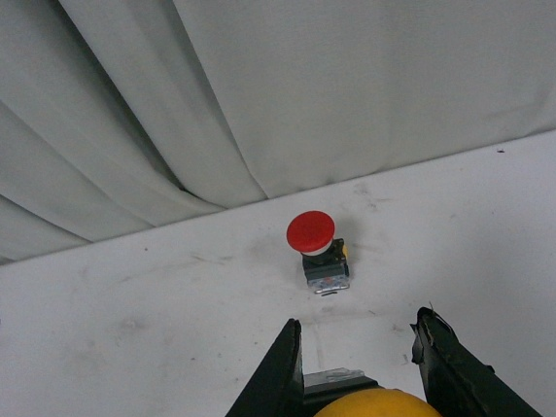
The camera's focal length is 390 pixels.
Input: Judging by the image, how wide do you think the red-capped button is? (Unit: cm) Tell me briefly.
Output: A gripper closing on the red-capped button needs an opening of about 3.8 cm.
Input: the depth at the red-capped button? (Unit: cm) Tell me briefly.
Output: In camera coordinates, the red-capped button has a depth of 29.8 cm.
